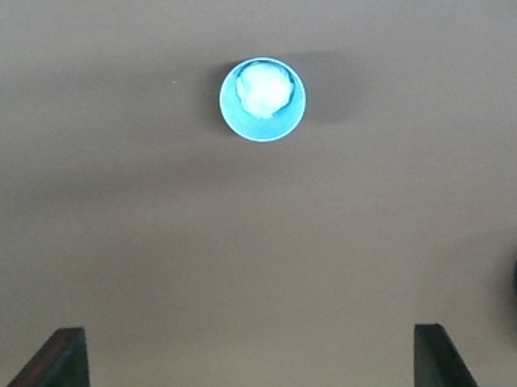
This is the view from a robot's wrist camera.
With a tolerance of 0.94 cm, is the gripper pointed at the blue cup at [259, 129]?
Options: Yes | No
No
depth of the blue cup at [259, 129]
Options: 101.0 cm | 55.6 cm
55.6 cm
